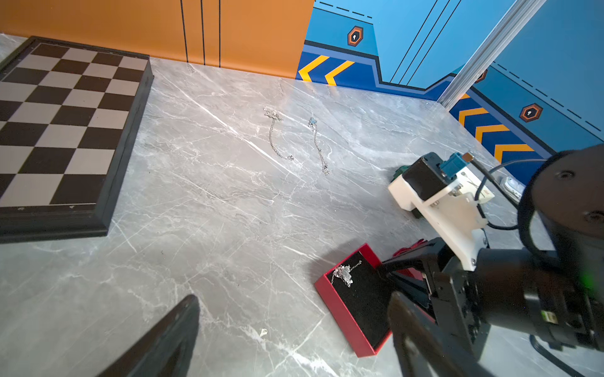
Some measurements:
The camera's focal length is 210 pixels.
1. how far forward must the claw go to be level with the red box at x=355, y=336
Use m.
0.067m
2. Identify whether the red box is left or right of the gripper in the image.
right
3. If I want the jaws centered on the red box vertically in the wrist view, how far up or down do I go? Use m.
down 0.143m
